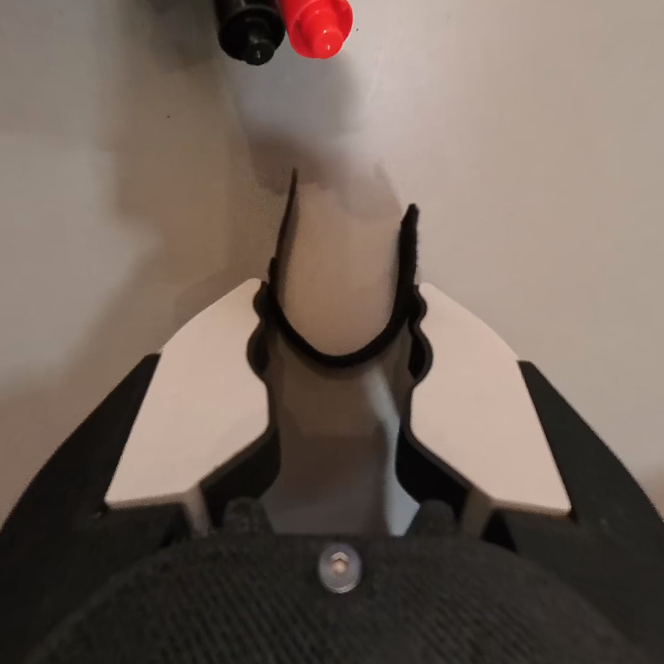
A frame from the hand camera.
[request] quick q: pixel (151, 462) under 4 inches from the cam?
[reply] yes
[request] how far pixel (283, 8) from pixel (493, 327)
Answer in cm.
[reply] 12.7 centimetres
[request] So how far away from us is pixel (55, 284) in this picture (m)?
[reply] 0.149 metres
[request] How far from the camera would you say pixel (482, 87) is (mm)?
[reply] 157 millimetres
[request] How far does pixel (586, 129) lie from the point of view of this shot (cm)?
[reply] 15.6 centimetres
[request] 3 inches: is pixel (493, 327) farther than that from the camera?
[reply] yes
